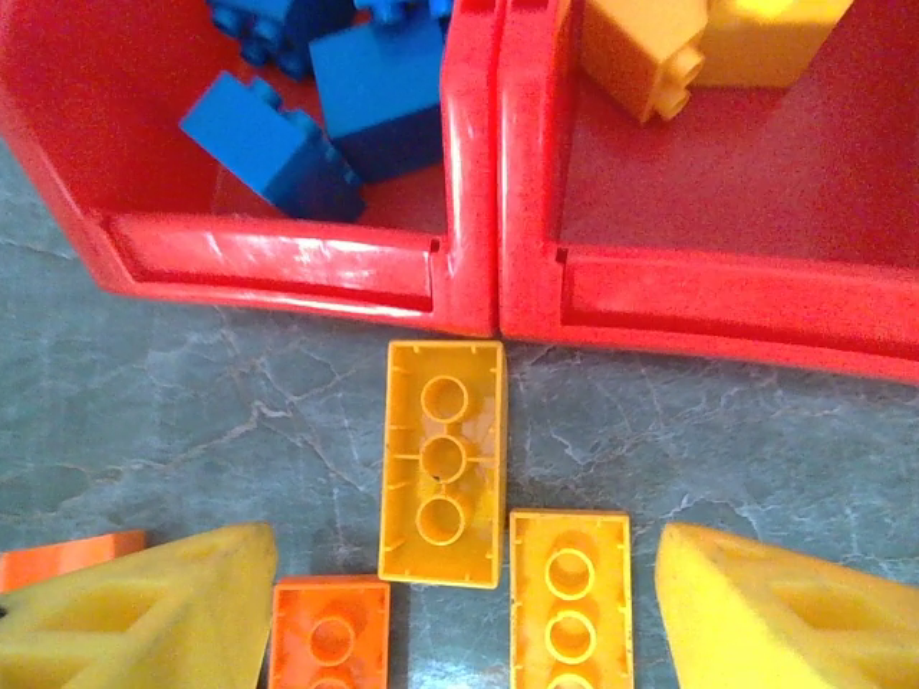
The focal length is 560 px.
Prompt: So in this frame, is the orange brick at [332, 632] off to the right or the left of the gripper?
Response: Left.

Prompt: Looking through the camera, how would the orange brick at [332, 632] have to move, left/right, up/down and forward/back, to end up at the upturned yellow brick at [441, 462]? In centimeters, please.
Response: 3.1cm right, 4.9cm up, 0.4cm back.

